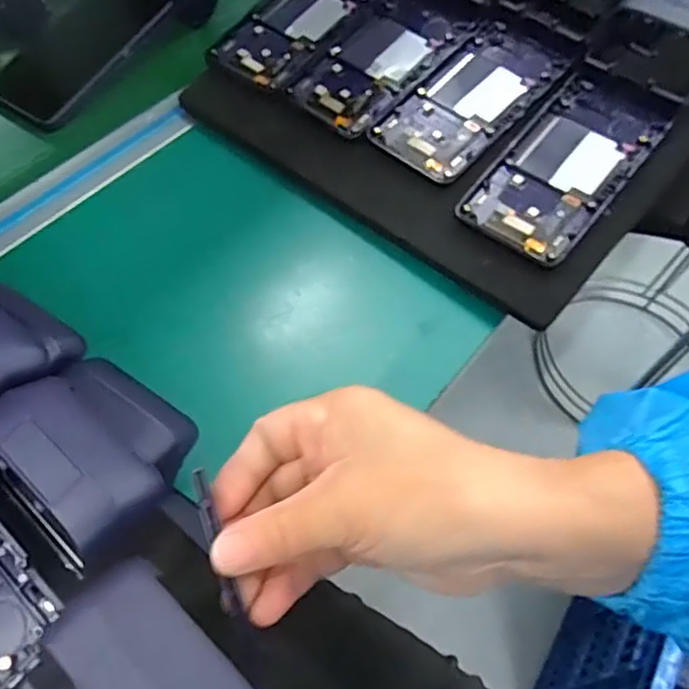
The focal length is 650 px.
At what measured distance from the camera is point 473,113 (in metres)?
0.517

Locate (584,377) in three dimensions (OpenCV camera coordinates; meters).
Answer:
(0.527, 0.076, 1.493)

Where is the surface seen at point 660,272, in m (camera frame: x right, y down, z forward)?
(0.674, -0.152, 1.474)

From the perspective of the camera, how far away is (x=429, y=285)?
0.465m

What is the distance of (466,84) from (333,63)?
108mm

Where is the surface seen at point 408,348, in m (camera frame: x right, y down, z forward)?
(0.043, 0.003, 0.448)

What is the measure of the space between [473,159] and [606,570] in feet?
1.127

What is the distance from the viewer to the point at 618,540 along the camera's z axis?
0.218 m

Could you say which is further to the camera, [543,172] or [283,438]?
[543,172]

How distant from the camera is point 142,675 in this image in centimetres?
19.1

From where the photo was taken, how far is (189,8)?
61.4 cm

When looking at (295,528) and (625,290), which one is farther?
(625,290)

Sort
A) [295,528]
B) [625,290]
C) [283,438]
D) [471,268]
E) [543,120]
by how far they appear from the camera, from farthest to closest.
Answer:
1. [625,290]
2. [543,120]
3. [471,268]
4. [283,438]
5. [295,528]

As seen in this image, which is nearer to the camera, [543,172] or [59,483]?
[59,483]

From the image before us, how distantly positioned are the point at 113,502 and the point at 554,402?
121.9 centimetres

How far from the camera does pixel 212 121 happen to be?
526mm

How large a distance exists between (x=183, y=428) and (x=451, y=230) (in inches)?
9.63

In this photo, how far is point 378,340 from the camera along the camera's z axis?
452 millimetres

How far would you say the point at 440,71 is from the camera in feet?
1.757

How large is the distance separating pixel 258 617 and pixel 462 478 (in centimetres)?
9.0

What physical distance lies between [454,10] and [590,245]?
0.808 feet

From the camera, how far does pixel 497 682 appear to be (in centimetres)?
102.3

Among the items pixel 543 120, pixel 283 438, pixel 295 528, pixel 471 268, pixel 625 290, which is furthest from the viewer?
pixel 625 290
